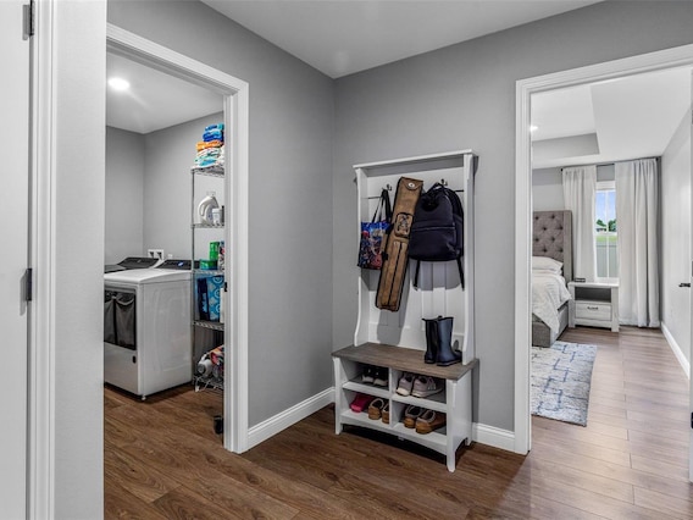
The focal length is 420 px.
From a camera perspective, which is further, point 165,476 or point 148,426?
point 148,426

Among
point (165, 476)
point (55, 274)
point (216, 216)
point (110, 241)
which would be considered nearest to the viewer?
point (55, 274)

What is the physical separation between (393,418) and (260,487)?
852mm

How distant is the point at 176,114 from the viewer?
3.96 metres

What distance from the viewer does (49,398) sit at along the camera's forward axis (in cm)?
116

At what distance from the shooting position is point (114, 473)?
2.20 metres

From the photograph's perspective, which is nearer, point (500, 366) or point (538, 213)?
point (500, 366)

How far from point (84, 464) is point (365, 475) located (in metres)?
1.39

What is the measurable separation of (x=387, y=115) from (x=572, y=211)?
462 cm

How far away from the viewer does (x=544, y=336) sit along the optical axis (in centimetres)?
473

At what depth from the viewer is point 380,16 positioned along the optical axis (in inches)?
91.3

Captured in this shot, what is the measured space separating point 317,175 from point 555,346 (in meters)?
3.58

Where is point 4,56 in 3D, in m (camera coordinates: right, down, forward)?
(-0.92, -0.54, 1.09)

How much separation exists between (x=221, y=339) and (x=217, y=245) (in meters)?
0.86

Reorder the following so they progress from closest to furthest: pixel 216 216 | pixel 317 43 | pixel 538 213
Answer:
pixel 317 43
pixel 216 216
pixel 538 213

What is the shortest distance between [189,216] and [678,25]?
12.6 ft

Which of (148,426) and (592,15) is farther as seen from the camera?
(148,426)

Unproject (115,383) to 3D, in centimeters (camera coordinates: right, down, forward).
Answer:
(-194, 104, 345)

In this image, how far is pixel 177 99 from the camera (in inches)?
141

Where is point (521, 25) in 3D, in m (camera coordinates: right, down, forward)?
(1.00, -1.35, 2.40)

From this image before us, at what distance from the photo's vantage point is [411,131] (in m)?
2.81

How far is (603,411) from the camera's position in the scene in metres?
3.02

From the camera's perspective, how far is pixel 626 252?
6.03 meters
